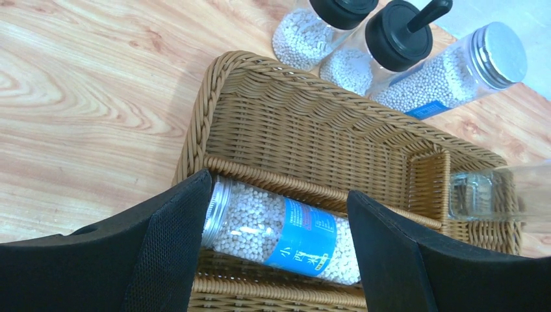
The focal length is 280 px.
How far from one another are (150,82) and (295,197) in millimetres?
175

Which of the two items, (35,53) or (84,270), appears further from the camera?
(35,53)

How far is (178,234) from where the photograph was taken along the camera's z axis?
101 mm

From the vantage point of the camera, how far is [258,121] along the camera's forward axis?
29.1cm

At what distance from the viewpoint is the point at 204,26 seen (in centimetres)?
29.7

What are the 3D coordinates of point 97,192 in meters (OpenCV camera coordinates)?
(-0.153, 0.028, 0.232)

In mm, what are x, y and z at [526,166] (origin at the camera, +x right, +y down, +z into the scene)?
(251, 7, 283)

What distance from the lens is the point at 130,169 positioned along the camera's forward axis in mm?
245

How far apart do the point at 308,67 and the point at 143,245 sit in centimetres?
28.6

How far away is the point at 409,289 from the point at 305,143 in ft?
0.765

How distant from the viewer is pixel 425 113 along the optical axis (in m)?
0.303

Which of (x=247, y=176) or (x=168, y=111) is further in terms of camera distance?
(x=168, y=111)

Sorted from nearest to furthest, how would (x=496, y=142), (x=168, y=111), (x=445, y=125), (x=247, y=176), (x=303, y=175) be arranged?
(x=247, y=176)
(x=168, y=111)
(x=303, y=175)
(x=445, y=125)
(x=496, y=142)

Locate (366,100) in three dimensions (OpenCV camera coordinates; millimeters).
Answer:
(86, -58, 281)

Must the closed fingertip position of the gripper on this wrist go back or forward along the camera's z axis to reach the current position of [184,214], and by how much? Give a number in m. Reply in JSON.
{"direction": "back", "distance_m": 0.041}

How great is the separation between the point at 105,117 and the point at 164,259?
206 mm

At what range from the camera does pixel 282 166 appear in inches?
11.53

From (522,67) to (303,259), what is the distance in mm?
253

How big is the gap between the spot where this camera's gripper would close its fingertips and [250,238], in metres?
0.079

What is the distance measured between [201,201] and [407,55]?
224 mm

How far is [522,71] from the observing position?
0.242 m

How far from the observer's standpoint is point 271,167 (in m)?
0.289

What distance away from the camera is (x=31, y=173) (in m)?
0.217

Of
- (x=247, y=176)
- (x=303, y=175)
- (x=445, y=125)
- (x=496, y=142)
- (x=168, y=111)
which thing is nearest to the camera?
(x=247, y=176)

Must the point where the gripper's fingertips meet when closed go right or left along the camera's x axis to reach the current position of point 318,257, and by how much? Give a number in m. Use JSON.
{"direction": "right", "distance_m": 0.032}

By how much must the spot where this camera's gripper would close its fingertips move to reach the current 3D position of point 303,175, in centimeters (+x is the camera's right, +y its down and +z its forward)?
(2.5, 0.0, 15.1)
